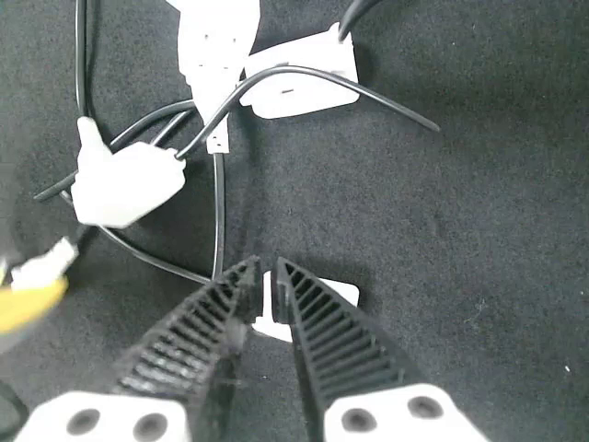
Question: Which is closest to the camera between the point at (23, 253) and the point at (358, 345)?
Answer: The point at (358, 345), I think.

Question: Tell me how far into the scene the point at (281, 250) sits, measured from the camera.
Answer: I'd estimate 21.7 cm.

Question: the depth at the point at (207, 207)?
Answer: I'd estimate 22.2 cm.

